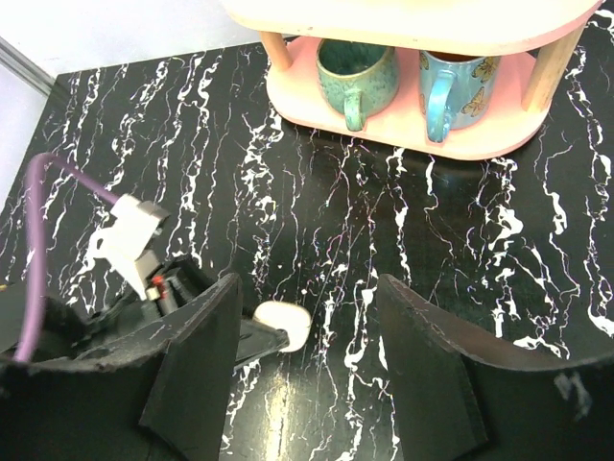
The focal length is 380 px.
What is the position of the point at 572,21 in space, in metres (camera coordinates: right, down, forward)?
(0.208, -0.169, 0.296)

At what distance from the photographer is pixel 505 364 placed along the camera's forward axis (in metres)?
0.064

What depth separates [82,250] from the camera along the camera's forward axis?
599mm

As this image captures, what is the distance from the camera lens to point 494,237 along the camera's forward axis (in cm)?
43.9

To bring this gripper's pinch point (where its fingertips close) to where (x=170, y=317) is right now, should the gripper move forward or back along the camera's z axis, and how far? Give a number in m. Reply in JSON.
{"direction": "back", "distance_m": 0.047}

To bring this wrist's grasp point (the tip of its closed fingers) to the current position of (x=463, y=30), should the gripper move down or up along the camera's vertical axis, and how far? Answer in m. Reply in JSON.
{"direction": "up", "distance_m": 0.194}

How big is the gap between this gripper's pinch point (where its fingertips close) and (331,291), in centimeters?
32.4

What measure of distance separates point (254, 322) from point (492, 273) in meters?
0.274

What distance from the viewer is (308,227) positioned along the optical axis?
508 millimetres

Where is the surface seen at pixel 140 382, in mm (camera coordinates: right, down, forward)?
(-29, 25, 64)

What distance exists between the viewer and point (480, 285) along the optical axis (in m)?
0.425

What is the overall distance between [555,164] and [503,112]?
89mm

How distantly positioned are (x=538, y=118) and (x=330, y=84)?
25.3 centimetres

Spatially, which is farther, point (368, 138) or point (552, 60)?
point (368, 138)

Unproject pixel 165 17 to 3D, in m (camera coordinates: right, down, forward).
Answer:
(-0.247, -0.368, 0.632)

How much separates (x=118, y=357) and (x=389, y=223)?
0.432 metres

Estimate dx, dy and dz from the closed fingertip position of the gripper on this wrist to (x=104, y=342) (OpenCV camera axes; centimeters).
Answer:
(-16.8, 6.9, 15.7)

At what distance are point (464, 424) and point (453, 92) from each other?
0.393m

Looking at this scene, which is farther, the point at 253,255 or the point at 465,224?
the point at 253,255

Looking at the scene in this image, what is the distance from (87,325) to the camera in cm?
30.7

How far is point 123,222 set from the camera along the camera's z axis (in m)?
0.300

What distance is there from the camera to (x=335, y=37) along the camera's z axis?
1.218 ft

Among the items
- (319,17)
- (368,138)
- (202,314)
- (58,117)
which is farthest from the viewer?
(58,117)

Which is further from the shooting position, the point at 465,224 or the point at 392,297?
the point at 465,224

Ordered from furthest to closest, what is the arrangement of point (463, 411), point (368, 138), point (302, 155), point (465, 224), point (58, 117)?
1. point (58, 117)
2. point (302, 155)
3. point (368, 138)
4. point (465, 224)
5. point (463, 411)

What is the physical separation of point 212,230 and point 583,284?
46.4 cm

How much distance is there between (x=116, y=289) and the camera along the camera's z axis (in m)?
0.555
